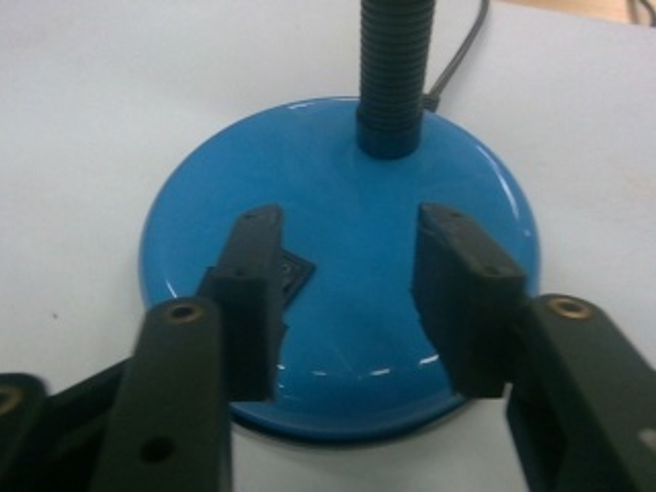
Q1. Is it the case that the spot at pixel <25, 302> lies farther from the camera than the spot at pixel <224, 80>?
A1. no

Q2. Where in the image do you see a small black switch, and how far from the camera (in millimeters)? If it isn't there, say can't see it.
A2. <296, 275>, 135 millimetres

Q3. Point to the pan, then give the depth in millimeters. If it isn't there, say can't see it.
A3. can't see it

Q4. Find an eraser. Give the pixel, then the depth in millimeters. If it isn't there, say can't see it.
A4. can't see it

